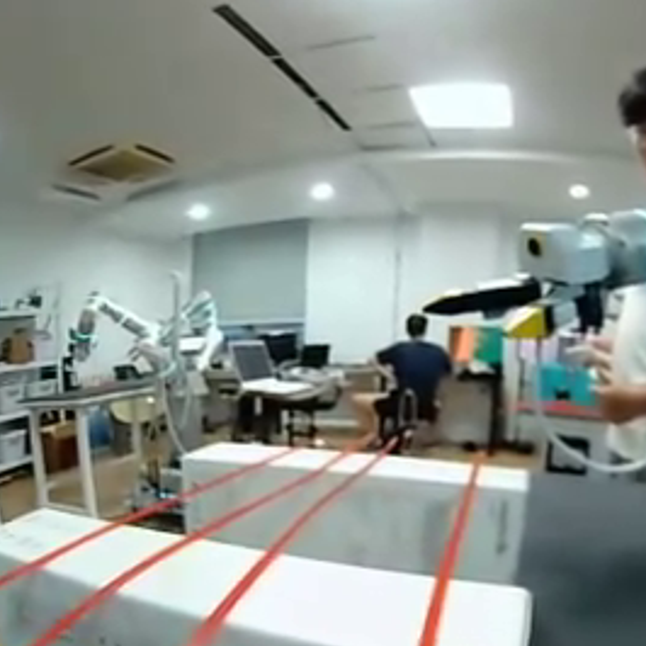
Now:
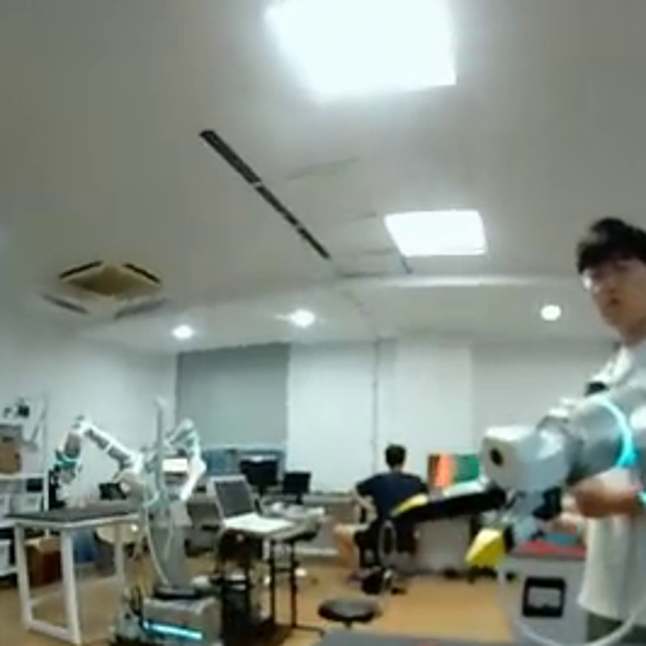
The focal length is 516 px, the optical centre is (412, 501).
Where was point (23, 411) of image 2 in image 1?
[35, 301]
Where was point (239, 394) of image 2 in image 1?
[256, 271]
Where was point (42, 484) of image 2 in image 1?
[56, 371]
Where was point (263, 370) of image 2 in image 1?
[282, 246]
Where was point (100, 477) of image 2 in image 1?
[116, 357]
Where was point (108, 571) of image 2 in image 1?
[124, 451]
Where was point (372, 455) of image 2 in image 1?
[393, 326]
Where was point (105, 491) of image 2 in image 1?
[121, 373]
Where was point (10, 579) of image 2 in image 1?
[26, 468]
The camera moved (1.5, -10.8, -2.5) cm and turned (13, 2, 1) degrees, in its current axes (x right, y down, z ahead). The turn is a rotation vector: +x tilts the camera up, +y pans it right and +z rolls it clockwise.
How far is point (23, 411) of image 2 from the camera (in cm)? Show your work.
Same point in image 1: (35, 301)
Lens distortion: too large to triangulate
Depth by eye ≈ 376.0 cm
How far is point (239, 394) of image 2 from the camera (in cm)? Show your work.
Same point in image 1: (256, 271)
Lens distortion: too large to triangulate
Depth by eye ≈ 550.6 cm
